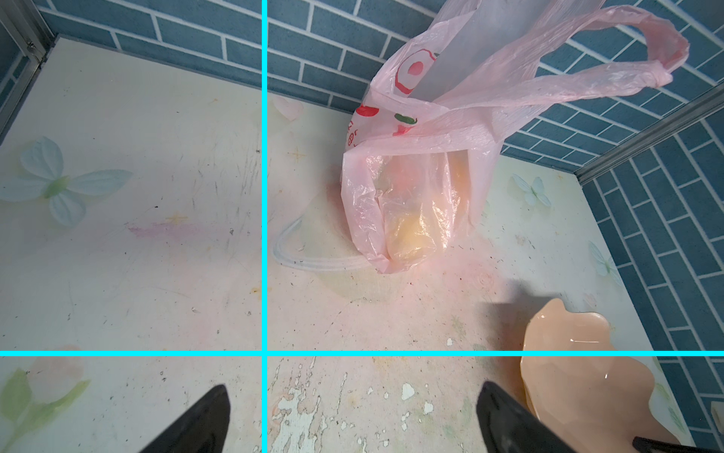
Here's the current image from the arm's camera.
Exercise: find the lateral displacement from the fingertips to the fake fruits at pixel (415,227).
Right: 8.6 centimetres
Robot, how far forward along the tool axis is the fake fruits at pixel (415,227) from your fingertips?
24.4 centimetres
